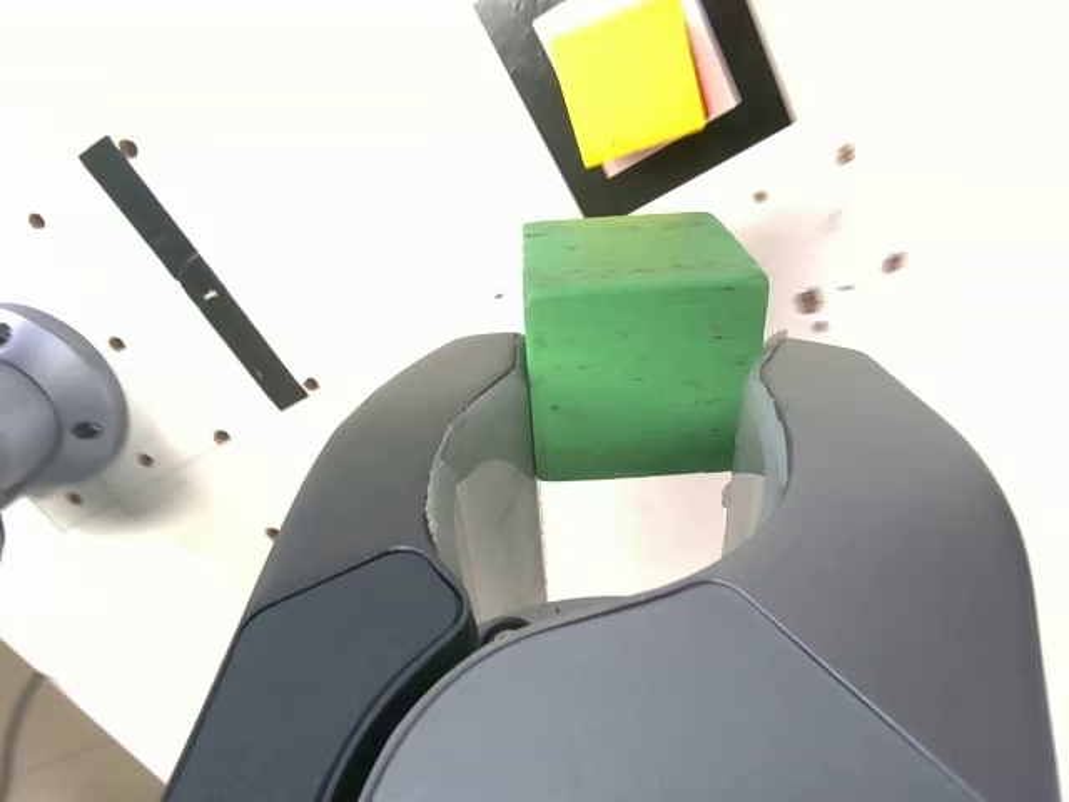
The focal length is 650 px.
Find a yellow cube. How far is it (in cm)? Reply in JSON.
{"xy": [625, 65], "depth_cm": 25.9}
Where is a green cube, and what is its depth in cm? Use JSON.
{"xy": [643, 308], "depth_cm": 10.1}
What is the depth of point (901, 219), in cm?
29.0
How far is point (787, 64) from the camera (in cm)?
26.7
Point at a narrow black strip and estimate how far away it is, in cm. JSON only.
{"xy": [102, 159], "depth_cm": 30.1}
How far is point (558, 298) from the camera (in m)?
0.101
